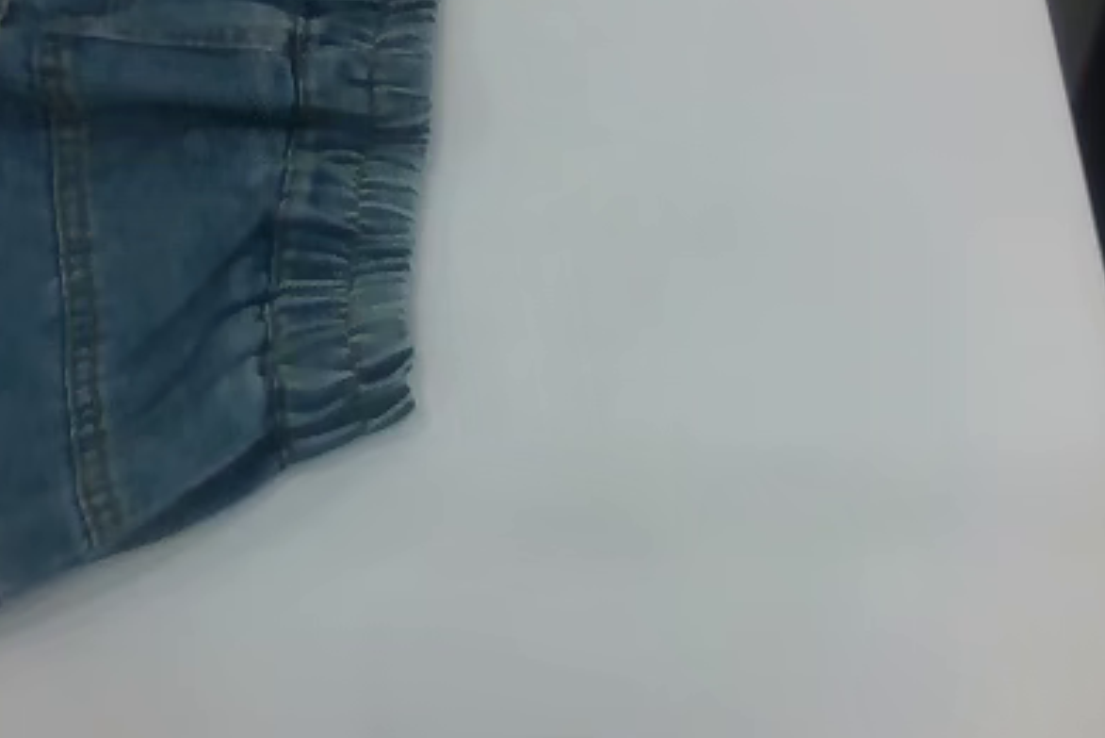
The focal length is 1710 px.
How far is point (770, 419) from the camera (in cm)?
49.0
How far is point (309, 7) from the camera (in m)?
0.563
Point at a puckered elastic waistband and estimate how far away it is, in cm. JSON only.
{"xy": [337, 369], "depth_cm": 48.8}
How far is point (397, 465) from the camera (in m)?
0.482
